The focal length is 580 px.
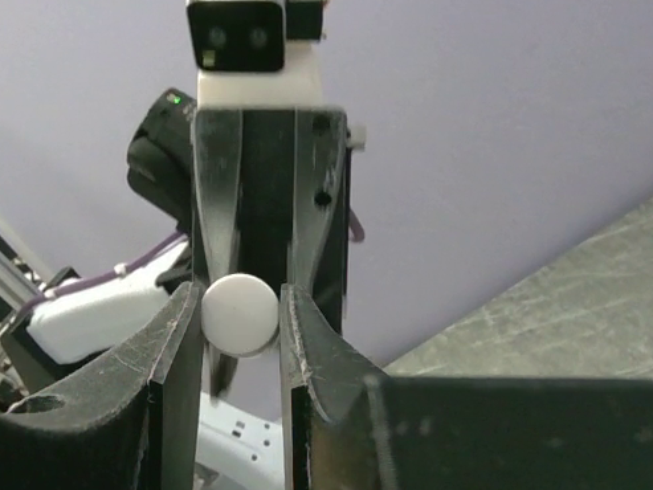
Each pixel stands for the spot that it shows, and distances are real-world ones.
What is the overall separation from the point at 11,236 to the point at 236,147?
0.68 m

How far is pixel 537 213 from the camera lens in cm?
80.2

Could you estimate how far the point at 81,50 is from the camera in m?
0.69

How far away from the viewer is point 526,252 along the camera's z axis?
2.696ft

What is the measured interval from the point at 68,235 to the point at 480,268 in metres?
0.58

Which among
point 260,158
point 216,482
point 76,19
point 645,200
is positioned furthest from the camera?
point 216,482

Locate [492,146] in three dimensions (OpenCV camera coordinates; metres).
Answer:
(0.210, -0.127, 0.758)

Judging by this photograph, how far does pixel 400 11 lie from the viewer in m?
0.68

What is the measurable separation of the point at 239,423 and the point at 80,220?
0.40 m

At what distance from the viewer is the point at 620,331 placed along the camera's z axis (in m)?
0.65

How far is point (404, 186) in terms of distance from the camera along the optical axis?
767 mm

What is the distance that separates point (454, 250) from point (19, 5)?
25.52 inches

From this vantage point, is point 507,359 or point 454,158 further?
point 454,158

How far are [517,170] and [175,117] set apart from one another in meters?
0.56

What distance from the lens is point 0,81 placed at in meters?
0.69

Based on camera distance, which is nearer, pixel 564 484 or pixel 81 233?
pixel 564 484

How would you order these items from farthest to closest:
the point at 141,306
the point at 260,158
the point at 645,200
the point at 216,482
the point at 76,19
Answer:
the point at 216,482, the point at 645,200, the point at 76,19, the point at 141,306, the point at 260,158

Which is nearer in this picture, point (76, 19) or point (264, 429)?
point (264, 429)

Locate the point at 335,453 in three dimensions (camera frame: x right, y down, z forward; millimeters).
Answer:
(1, 17, 49)

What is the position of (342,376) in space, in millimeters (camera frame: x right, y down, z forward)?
(2, 19, 86)

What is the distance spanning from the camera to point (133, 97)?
0.71 metres

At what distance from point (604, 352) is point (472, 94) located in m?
0.33

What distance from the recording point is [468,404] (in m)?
0.04
